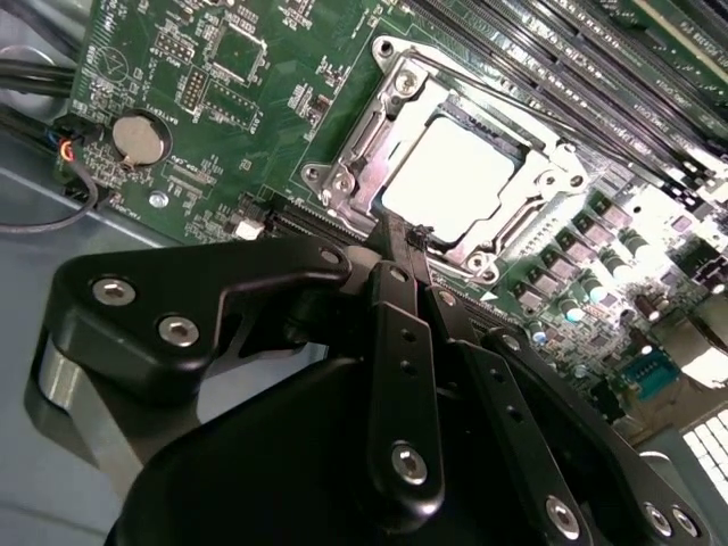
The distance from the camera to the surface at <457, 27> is 15.4 cm.
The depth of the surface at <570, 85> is 16.3 cm.
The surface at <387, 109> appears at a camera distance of 16.9 cm.
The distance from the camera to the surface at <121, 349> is 6.5 cm.
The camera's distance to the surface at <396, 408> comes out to 7.1 cm.
